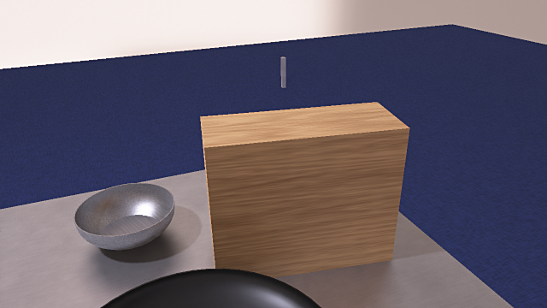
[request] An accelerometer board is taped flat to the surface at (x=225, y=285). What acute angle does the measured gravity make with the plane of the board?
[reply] 54 deg
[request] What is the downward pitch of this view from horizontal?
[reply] 26 deg
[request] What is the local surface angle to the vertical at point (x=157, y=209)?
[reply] 47 deg
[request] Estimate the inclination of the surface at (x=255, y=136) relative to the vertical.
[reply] 90 deg
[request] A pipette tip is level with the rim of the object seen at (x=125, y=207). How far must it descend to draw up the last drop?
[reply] 0.034 m
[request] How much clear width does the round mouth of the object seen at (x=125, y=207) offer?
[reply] 0.111 m
